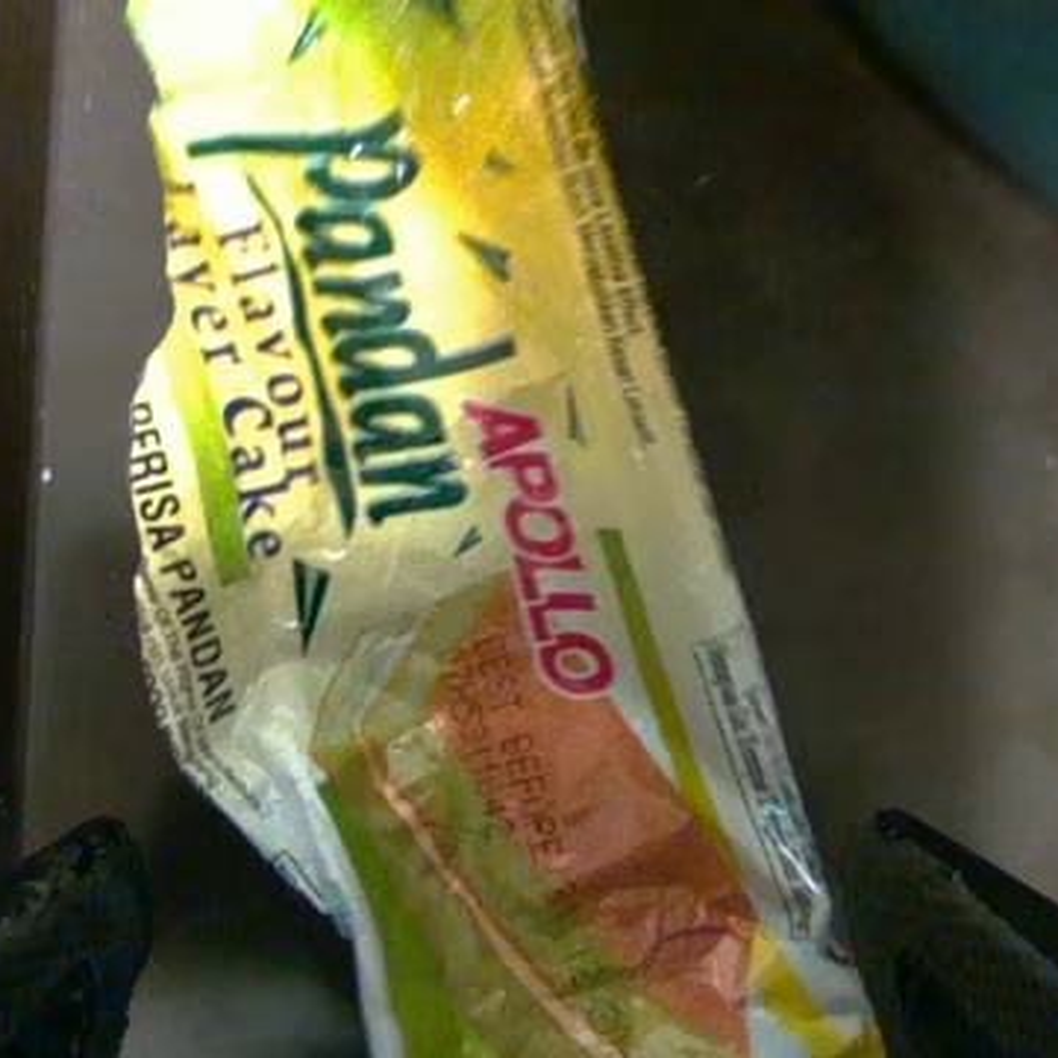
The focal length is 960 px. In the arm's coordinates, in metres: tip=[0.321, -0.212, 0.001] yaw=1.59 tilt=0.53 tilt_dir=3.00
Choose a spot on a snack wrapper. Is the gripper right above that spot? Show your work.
Snack wrapper: at (459, 689)
Going straight down, the gripper lands at: (479, 868)
Error right in the picture: about -0.003 m
Error up in the picture: about 0.019 m
Picture right, in the arm's axes = (cos(yaw), sin(yaw)) = (cos(1.59), sin(1.59)) = (-0.019, 1.000)
Picture up, in the arm's axes = (-sin(yaw), cos(yaw)) = (-1.000, -0.019)
Move = error right * picture right + error up * picture up = -0.003 * (-0.019, 1.000) + 0.019 * (-1.000, -0.019) = (-0.019, -0.003) m
New position = tip + move = (0.321, -0.212) + (-0.019, -0.003) = (0.302, -0.215) m
Distance to move = sqrt((-0.019)^2 + (-0.003)^2) = 0.019 m
Lined up (within 0.02 m)? 0.019 < 0.02, so yes
